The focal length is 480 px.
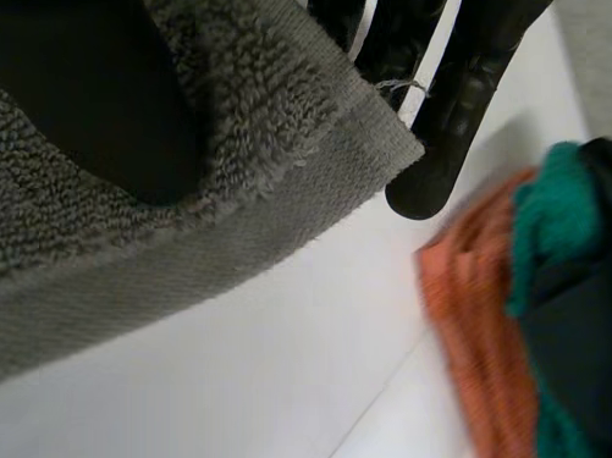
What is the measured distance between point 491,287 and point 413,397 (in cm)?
7.4

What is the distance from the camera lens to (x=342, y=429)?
231mm

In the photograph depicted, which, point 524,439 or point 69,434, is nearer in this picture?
point 69,434

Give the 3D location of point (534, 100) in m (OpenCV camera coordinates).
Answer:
(0.220, -0.125, 0.475)

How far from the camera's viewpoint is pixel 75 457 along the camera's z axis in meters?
0.145

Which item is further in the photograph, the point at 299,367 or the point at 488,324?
the point at 488,324

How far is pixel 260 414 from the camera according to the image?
0.197 meters

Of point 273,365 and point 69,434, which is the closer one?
point 69,434

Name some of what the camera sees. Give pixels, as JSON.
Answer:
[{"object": "towel", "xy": [31, 222]}]

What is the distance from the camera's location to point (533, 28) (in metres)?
0.502

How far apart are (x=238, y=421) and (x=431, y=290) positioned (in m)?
0.140

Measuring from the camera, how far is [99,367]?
0.499 ft

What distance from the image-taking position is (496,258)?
0.264 meters

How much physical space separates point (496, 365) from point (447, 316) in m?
0.037

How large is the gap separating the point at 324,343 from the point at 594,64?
53.6cm

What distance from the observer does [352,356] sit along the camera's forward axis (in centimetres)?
24.1

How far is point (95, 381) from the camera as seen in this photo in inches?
5.95

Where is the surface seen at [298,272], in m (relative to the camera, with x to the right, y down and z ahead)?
(-0.004, 0.020, 0.220)
